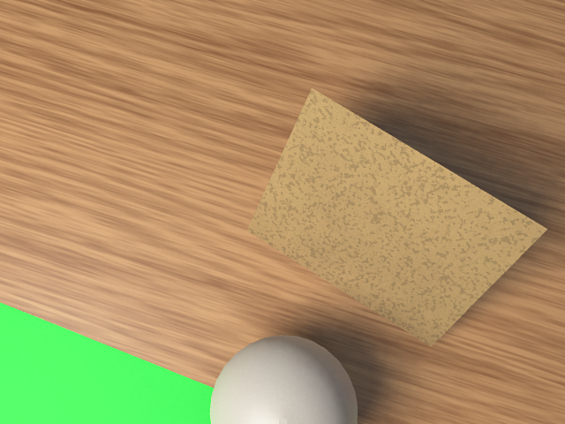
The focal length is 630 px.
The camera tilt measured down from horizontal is 81°.
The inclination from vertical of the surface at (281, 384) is 67°.
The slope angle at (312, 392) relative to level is 29°.
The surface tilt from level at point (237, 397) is 38°.
